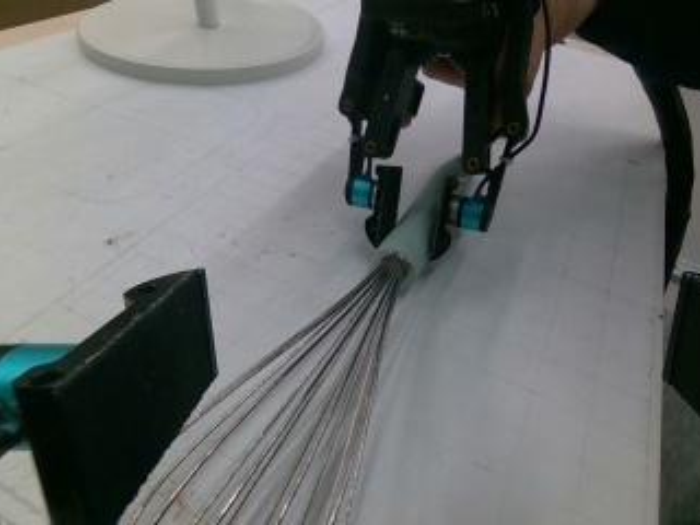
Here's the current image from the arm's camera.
Question: Does the camera see the spot at <410, 173> from a shorter distance than the spot at <20, 77>? (Y/N)
Answer: Y

Question: Checking: how far is the spot at <607, 261> from the spot at <20, 77> (centimeters)?
Answer: 42.0 cm

Question: In this picture, how far from the camera is the spot at <633, 482> (centimeters)?
Answer: 16.3 cm

